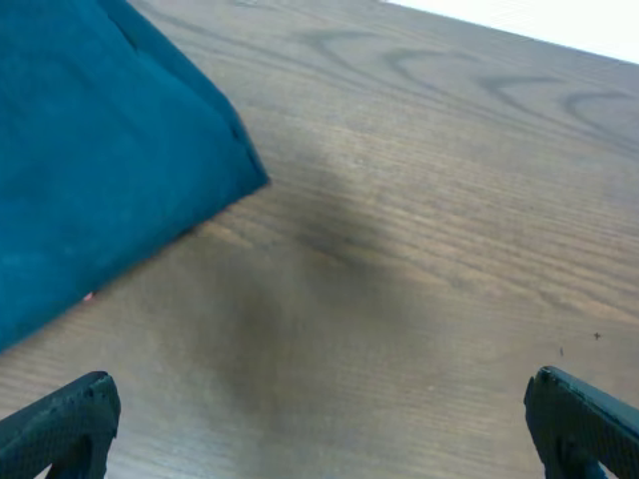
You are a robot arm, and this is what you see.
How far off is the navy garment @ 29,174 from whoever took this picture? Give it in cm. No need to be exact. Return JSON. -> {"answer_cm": 25}
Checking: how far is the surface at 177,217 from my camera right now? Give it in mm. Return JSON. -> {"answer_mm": 296}
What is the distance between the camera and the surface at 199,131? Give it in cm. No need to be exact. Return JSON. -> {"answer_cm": 31}
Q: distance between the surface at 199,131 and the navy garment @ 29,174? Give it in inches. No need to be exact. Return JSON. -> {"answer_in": 4}
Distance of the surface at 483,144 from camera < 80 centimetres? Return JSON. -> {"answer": true}
